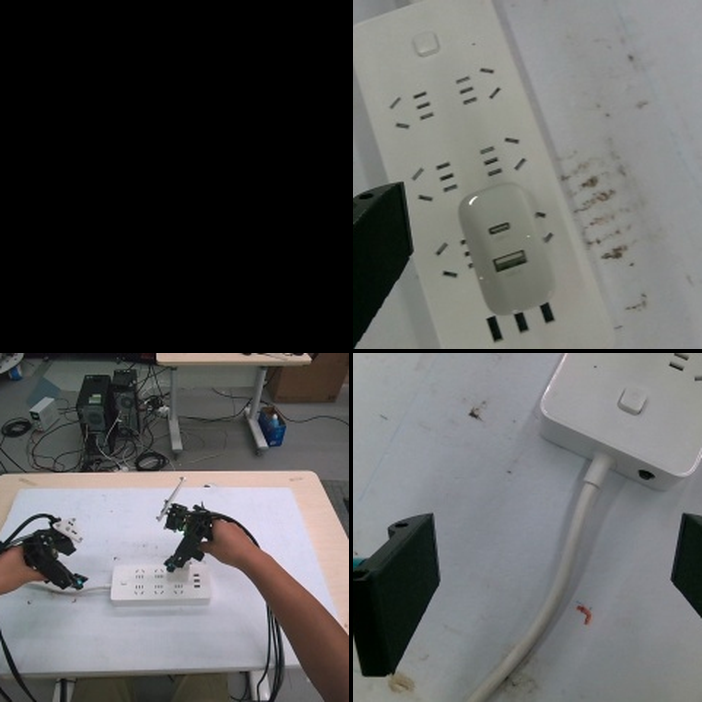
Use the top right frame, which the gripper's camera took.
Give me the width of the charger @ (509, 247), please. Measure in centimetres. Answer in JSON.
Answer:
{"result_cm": 3.8}
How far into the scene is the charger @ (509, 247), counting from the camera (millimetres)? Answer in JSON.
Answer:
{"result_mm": 165}
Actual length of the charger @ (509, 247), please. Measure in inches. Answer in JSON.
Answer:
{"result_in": 2.6}
